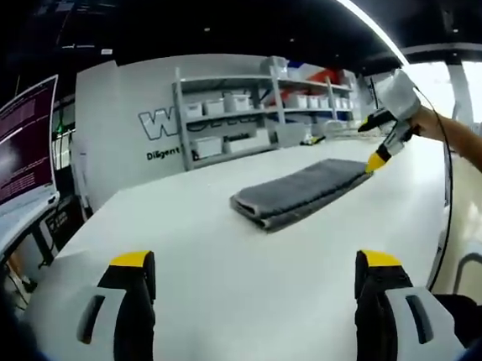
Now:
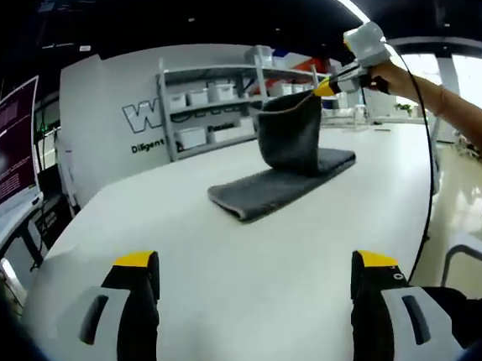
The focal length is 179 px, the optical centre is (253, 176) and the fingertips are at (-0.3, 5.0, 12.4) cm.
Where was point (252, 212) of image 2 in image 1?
[276, 221]
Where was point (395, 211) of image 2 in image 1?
[411, 221]
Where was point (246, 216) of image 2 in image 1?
[270, 224]
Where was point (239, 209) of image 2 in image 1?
[264, 217]
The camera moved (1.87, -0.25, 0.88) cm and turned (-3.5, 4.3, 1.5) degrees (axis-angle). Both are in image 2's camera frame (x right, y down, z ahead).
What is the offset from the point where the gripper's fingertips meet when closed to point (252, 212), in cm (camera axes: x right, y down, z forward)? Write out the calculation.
In image 1: (276, 221)
Lens distortion: too large to triangulate
Estimated depth ≈ 26.1 cm
Right of the camera ≈ -0.3 cm
Down from the camera ≈ 5.5 cm
Offset = (right, down, depth) - fingertips = (-0.3, 5.5, 26.1) - (-0.3, 5.0, 12.4) = (0.0, 0.5, 13.7) cm
Is that point where the fingertips would close? no
